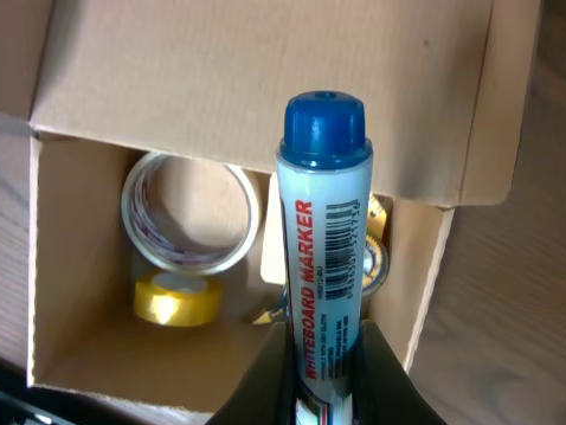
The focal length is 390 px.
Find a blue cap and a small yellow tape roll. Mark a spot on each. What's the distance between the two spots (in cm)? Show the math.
Blue cap: at (326, 143), depth ≈ 5.6 cm
Small yellow tape roll: at (178, 300), depth ≈ 24.2 cm
Gap across the image ≈ 11.2 cm
Depth gap = 24.2 − 5.6 = 18.6 cm
Straight-line distance = √(gap across the image² + depth gap²) = √(11.2² + 18.6²) = 21.7 cm
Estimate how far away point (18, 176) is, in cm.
27.0
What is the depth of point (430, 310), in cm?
29.6
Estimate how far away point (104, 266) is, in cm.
24.3
